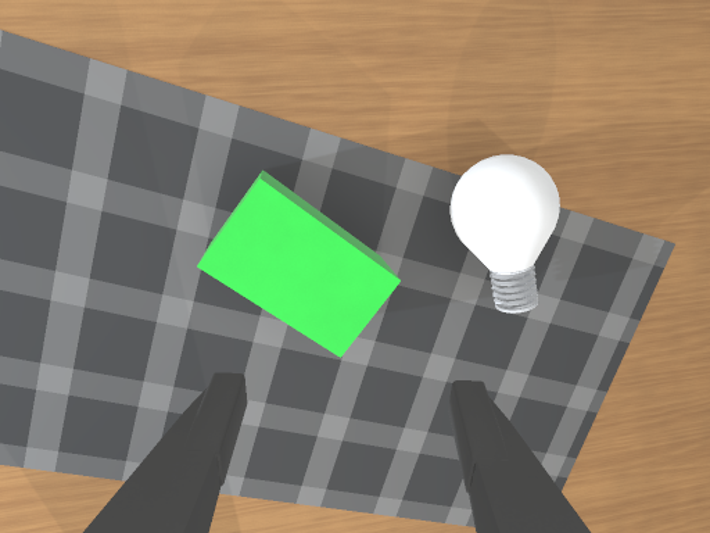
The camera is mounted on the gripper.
[request] The spot at (65, 414) is further than the bulb seen at (506, 224) by how much?
(1) 0.027 m
(2) 0.049 m
(3) 0.089 m
(4) 0.161 m
[reply] 2
[request] In this picture, how far from the camera is the block seen at (298, 265)?
(1) 0.482 m
(2) 0.992 m
(3) 0.114 m
(4) 0.235 m
[reply] 4
[request] what depth is the spot at (100, 429) at
(1) 0.296 m
(2) 0.545 m
[reply] 1
